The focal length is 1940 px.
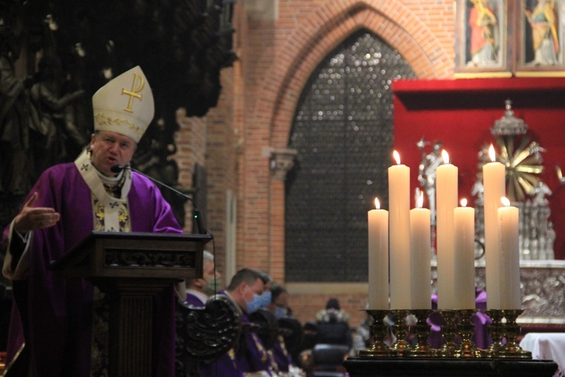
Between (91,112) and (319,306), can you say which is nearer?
(91,112)

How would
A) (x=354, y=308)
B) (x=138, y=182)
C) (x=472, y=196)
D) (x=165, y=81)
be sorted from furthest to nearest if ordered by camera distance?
1. (x=354, y=308)
2. (x=472, y=196)
3. (x=165, y=81)
4. (x=138, y=182)

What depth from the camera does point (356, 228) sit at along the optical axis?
1300 inches

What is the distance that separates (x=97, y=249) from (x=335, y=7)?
2655 centimetres

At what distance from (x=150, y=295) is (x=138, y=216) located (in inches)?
84.4

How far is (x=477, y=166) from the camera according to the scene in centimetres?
2653

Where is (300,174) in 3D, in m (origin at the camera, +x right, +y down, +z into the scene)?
(0.32, -0.24, 33.40)

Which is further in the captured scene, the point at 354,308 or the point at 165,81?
the point at 354,308

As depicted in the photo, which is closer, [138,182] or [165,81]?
[138,182]

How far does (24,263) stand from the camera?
26.4 ft

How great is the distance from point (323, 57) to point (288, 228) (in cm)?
300

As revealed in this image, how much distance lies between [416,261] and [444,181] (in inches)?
9.6

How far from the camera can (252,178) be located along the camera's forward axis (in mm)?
32797

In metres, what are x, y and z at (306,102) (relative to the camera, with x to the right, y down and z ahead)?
(0.42, -1.48, 33.49)

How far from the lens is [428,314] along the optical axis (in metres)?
4.98

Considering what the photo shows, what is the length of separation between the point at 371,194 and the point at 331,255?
126 cm

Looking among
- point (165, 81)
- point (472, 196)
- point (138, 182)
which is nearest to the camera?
point (138, 182)

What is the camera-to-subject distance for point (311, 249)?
1305 inches

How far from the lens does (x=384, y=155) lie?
3289 centimetres

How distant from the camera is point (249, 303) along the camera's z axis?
16.2 m

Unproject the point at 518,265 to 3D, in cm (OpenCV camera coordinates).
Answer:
(61, 20, 500)

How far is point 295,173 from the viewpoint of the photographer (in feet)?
110

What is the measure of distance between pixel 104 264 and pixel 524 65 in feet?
70.1
